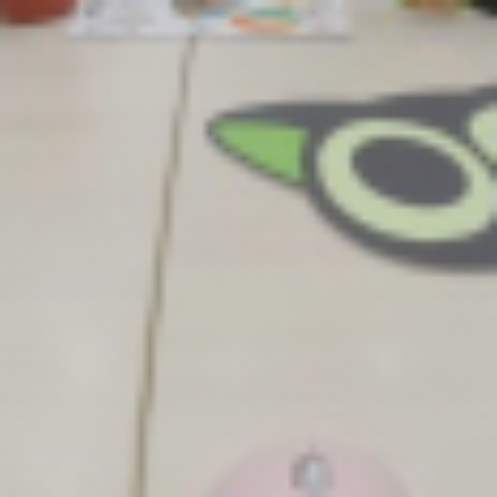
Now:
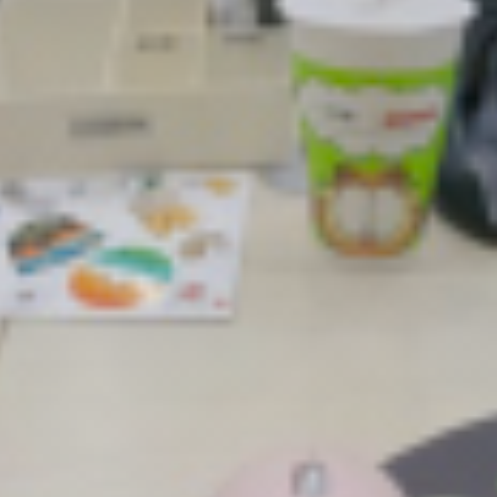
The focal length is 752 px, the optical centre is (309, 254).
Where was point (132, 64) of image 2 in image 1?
out of view
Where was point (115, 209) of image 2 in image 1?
out of view
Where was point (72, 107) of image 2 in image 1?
out of view
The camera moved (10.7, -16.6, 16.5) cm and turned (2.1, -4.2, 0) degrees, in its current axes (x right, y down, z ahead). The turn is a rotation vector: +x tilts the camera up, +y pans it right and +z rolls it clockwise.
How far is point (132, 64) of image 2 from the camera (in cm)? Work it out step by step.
Match in image 1: out of view, so can't triangulate
Estimated depth ≈ 47.1 cm
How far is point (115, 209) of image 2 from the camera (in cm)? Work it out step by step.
Match in image 1: out of view, so can't triangulate
Estimated depth ≈ 43.8 cm
